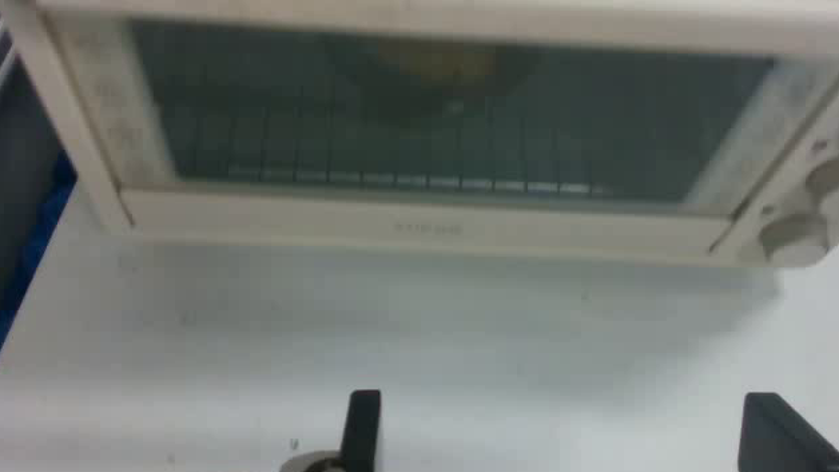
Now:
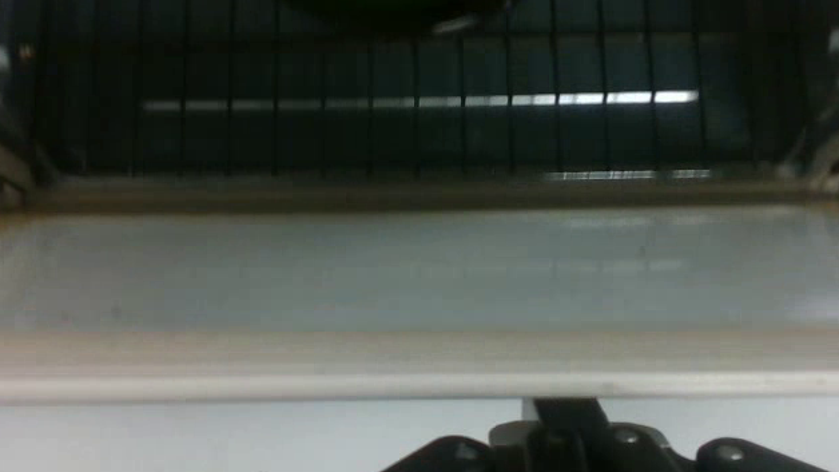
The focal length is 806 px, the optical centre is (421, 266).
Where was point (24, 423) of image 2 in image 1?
[104, 389]
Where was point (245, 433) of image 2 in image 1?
[283, 404]
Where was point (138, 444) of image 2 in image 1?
[196, 409]
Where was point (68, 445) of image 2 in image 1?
[139, 408]
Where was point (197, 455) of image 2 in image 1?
[243, 419]
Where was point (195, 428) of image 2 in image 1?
[243, 399]
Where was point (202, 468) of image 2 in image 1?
[247, 429]
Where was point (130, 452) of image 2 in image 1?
[189, 415]
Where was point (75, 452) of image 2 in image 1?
[144, 413]
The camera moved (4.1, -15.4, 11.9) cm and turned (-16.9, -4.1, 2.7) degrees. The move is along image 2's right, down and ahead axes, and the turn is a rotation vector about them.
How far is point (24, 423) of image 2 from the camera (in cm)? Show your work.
Same point in image 1: (104, 389)
Lens distortion: small
Corrected for the turn = (104, 389) rotated by (16.9, 4.1, -2.7) degrees = (171, 163)
Parallax in y = 163 - 423 = -260 px
Pixels from centre = 163 - 266 = -103 px
Depth = (focal length × move down - pixels from centre × move ahead) / parallax = (806 × (-15.4) - (-103) × 11.9) / (-260) = (-12412.4 - (-1225.7)) / (-260) = -11186.7 / (-260) = 43.0 cm
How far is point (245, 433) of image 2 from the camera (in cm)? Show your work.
Same point in image 1: (283, 404)
Lens distortion: small
Corrected for the turn = (283, 404) rotated by (16.9, 4.1, -2.7) degrees = (344, 169)
Parallax in y = 169 - 433 = -264 px
Pixels from centre = 169 - 266 = -97 px
Depth = (focal length × move down - pixels from centre × move ahead) / parallax = (806 × (-15.4) - (-97) × 11.9) / (-264) = (-12412.4 - (-1154.3)) / (-264) = -11258.1 / (-264) = 42.6 cm
